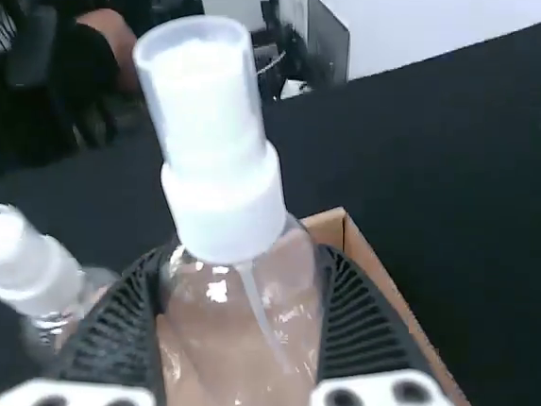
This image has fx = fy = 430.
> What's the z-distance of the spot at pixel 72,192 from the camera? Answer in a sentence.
Looking through the camera, the spot at pixel 72,192 is about 12.7 inches away.
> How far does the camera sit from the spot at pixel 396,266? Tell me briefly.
The depth of the spot at pixel 396,266 is 10.0 inches.
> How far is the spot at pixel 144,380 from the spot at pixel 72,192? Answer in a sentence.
Taking depth into account, the spot at pixel 144,380 and the spot at pixel 72,192 are 10.7 inches apart.
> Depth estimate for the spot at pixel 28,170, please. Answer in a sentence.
Measured from the camera, the spot at pixel 28,170 is 13.5 inches away.
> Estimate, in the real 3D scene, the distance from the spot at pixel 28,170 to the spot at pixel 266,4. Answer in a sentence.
The direct distance between the spot at pixel 28,170 and the spot at pixel 266,4 works out to 47.6 inches.
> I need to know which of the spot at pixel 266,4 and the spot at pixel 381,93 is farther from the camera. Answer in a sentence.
Looking at the spot at pixel 266,4 and the spot at pixel 381,93, the one further back is the spot at pixel 266,4.
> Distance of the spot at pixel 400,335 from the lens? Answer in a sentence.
Along the camera's viewing axis, the spot at pixel 400,335 is 3.7 inches out.
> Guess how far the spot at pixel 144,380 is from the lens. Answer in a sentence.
The distance between the camera and the spot at pixel 144,380 comes out to 3.3 inches.
